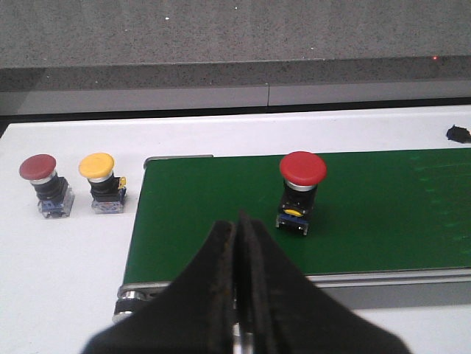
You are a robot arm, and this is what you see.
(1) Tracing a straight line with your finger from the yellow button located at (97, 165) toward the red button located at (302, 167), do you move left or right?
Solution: right
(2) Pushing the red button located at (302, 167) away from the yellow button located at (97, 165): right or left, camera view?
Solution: right
